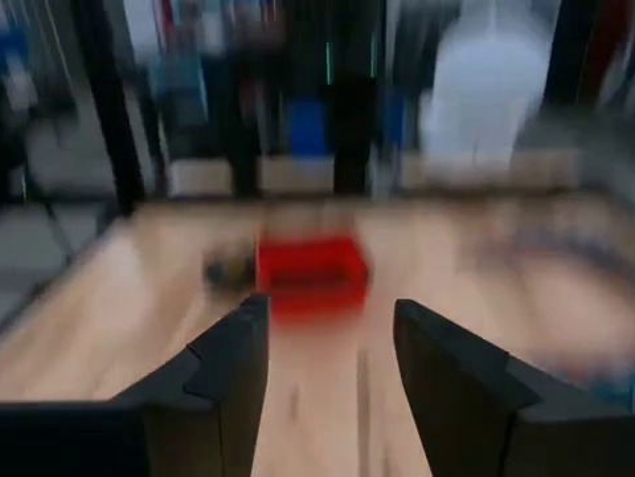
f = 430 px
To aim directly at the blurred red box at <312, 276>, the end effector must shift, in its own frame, down.
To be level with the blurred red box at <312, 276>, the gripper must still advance 14.0 inches.
